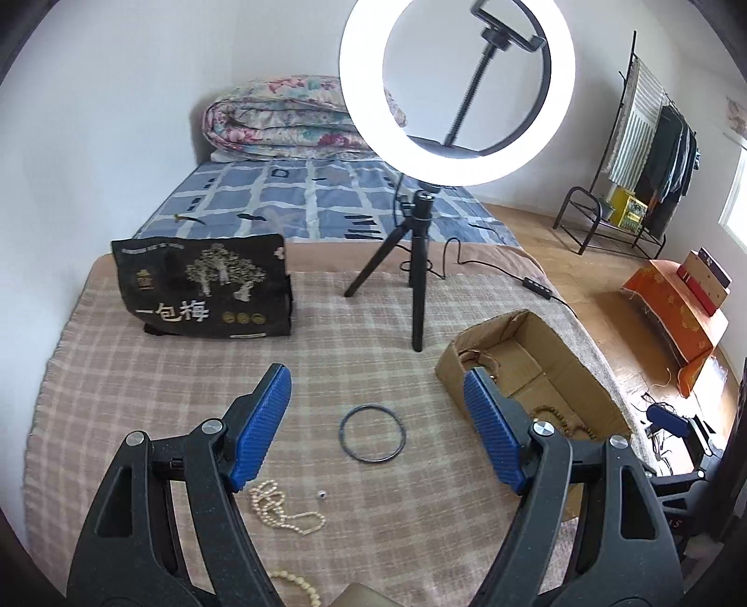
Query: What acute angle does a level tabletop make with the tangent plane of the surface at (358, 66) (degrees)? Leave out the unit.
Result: 80
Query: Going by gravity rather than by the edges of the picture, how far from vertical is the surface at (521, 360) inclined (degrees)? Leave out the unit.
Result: 87
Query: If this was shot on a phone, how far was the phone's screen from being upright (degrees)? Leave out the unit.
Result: 42
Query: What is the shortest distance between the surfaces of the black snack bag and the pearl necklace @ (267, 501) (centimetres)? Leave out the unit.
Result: 17.7
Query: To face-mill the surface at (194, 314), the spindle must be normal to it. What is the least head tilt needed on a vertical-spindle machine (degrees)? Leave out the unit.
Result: 77
